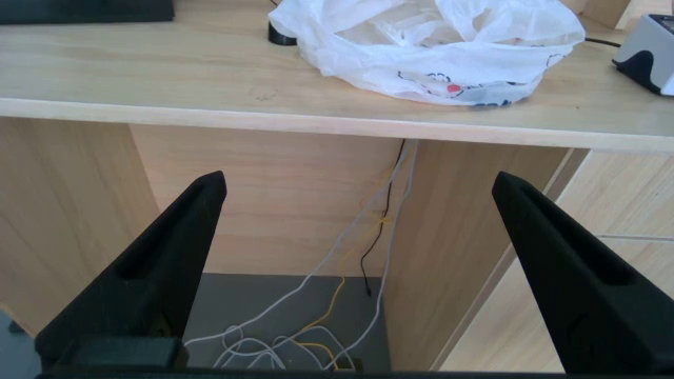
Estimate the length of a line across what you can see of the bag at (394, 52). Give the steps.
Real size ≈ 30.4 cm
Endpoints: (301, 52), (569, 52)
Size in the image = 569 - 301 = 268 px
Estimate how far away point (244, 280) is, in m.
1.253
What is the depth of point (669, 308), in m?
0.076
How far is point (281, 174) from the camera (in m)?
0.950
